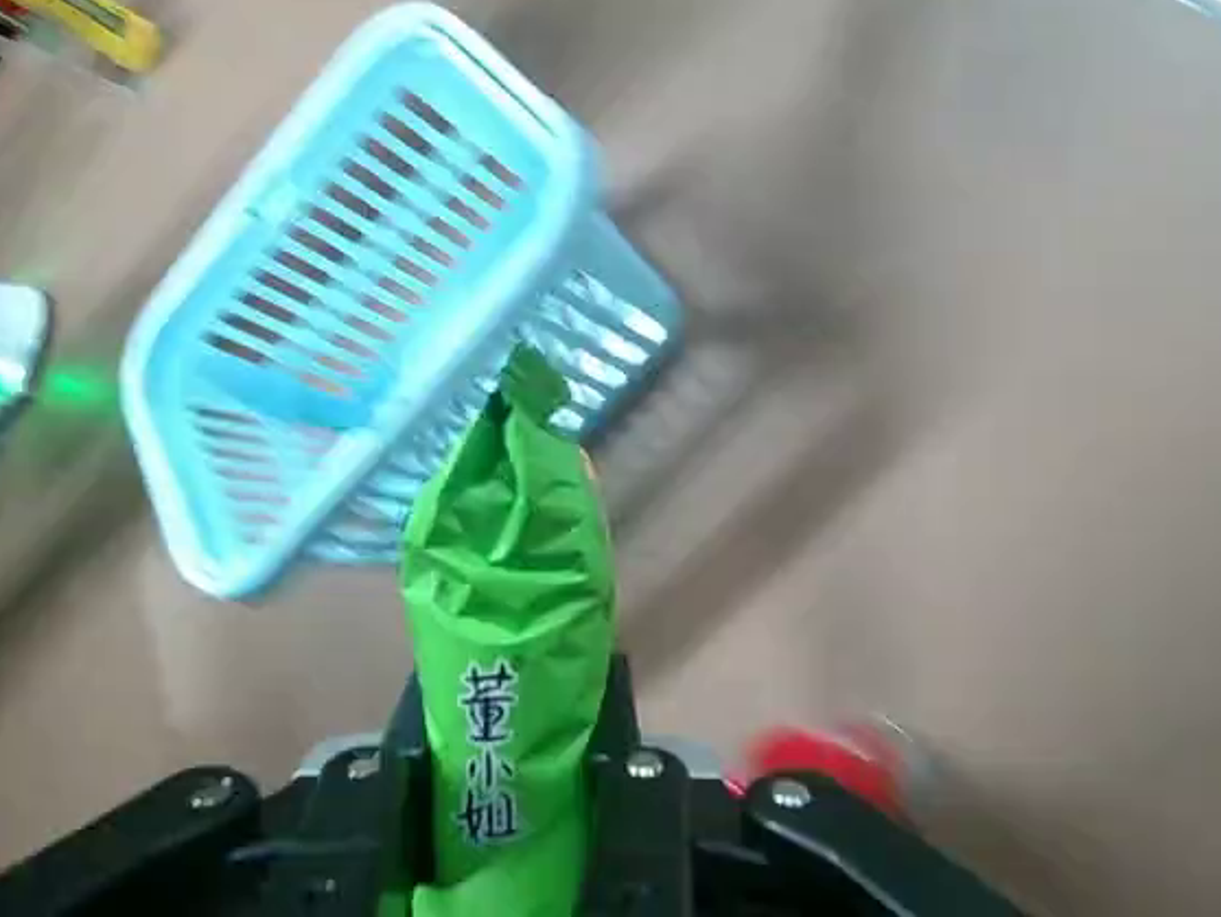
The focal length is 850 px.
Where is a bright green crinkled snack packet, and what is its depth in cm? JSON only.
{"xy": [506, 565], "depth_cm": 12.2}
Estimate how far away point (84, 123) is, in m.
1.12
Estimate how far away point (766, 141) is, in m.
0.54
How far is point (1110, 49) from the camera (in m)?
0.44
